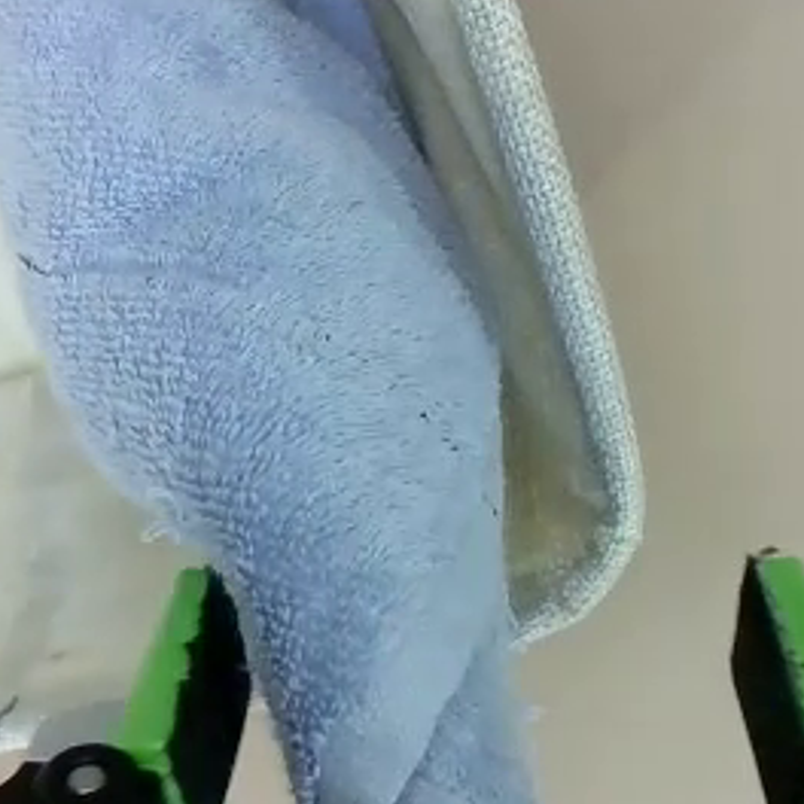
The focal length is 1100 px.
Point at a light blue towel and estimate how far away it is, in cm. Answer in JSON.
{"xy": [260, 324], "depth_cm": 14.3}
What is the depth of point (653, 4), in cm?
27.7
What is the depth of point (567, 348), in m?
0.165
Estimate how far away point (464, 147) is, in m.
0.172
